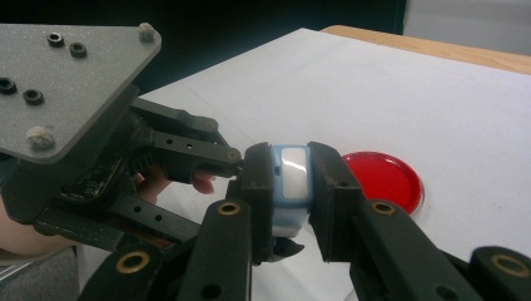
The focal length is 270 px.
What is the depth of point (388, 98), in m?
0.33
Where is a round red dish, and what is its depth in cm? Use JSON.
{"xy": [390, 181], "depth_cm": 22.1}
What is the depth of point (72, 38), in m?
0.09
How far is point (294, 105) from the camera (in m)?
0.36
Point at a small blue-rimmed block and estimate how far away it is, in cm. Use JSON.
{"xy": [292, 164], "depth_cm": 9.3}
